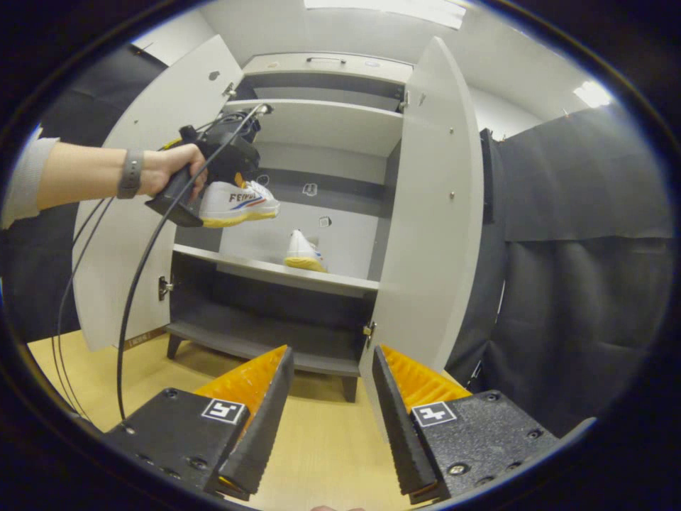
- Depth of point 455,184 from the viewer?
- about 20.5cm
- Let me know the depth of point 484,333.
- about 94.4cm
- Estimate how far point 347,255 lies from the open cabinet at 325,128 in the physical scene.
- about 44.0cm
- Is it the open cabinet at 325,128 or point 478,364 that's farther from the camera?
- point 478,364
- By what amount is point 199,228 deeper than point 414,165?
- about 18.5cm
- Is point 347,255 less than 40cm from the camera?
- no
